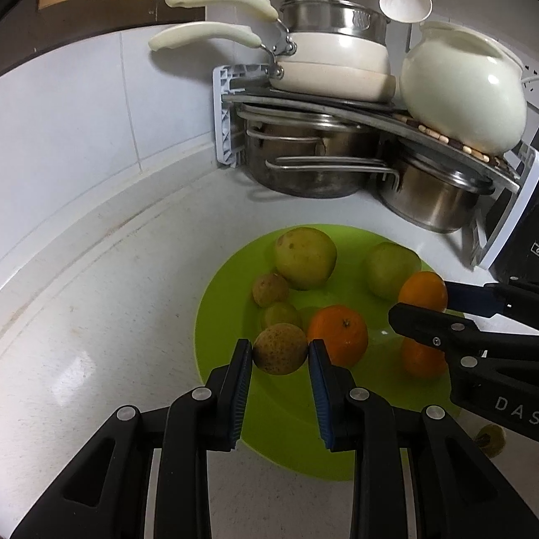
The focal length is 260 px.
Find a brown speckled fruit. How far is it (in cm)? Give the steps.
Location: (281, 347)
Opposite edges: (280, 323), (280, 375)
Apparent size = 375 - 323 = 52 px
Real size: about 2.5 cm
Depth = focal length * real size / apparent size = 260 * 2.5 / 52 = 12.5 cm
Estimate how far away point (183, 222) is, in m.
0.28
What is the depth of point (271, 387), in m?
0.16
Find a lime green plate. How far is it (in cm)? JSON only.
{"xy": [279, 421], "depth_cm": 13.6}
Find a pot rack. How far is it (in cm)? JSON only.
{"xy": [240, 83], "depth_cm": 27.7}
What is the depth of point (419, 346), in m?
0.15
